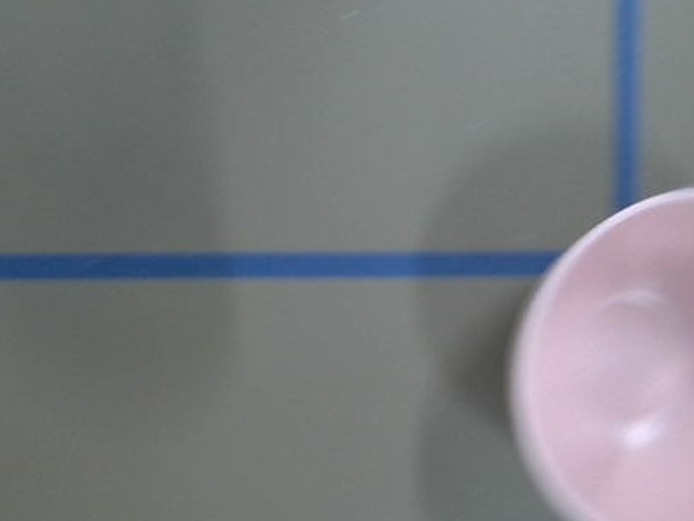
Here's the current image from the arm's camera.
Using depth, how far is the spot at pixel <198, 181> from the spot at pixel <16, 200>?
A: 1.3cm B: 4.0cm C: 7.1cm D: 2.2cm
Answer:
C
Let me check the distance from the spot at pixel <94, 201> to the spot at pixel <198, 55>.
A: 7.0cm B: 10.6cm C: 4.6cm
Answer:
A
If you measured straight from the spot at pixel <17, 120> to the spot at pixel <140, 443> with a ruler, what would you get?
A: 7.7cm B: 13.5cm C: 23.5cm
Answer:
B
